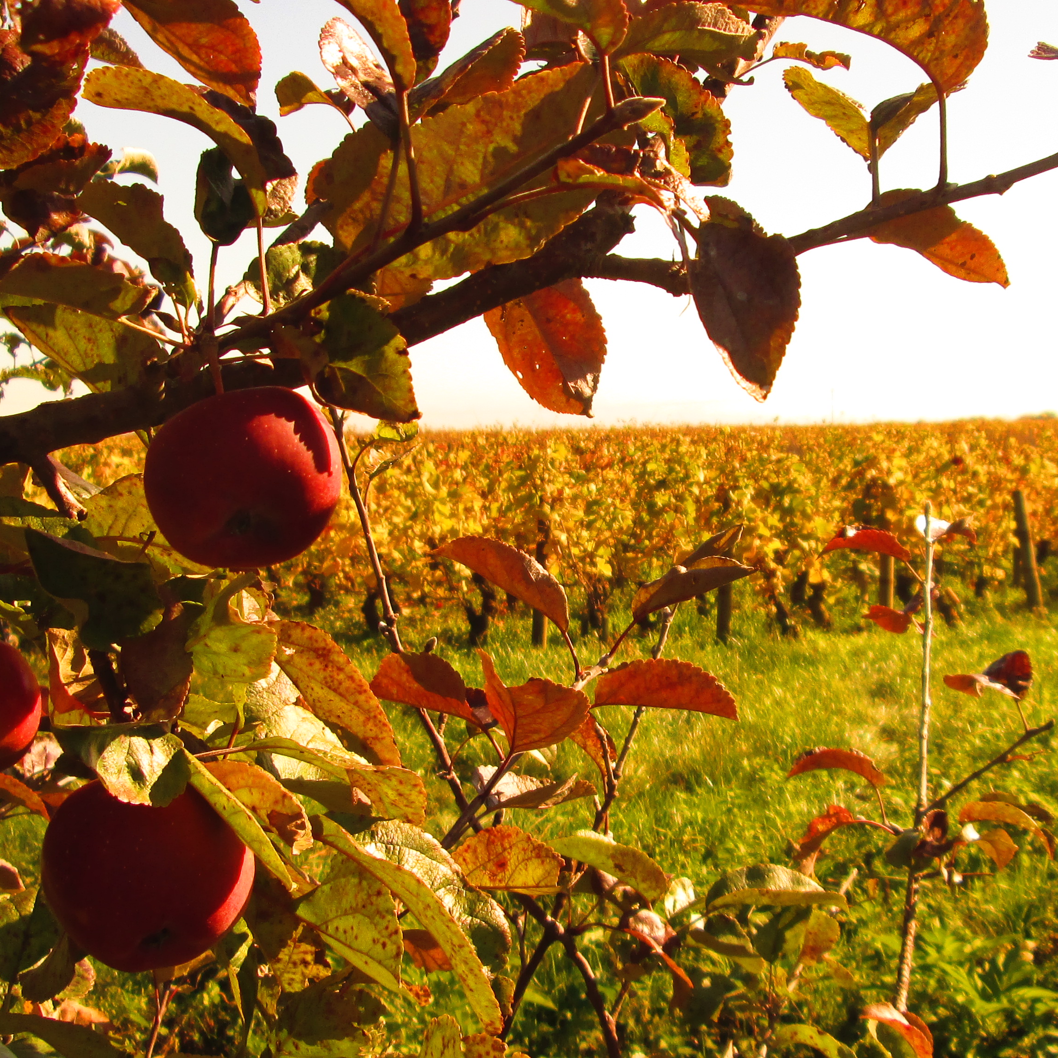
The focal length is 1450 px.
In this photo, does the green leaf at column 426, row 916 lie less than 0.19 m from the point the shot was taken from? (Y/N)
N.
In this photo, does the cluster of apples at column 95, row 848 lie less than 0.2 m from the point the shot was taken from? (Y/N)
N.
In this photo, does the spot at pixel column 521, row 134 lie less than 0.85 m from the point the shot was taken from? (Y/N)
Y.
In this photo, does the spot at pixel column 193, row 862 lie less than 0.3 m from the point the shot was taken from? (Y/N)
N.
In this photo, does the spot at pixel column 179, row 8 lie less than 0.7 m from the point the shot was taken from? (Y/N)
Y.
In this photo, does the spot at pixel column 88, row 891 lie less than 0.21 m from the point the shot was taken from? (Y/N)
N.
